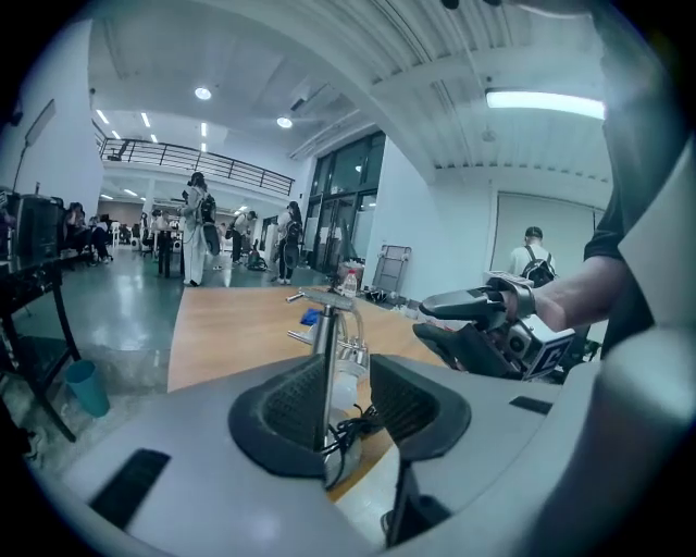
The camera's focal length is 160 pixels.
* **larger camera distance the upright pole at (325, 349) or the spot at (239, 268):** the spot at (239, 268)
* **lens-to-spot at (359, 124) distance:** 3.43 m
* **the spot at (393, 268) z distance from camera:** 3.10 m
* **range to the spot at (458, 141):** 1.63 m
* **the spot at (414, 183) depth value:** 2.80 m
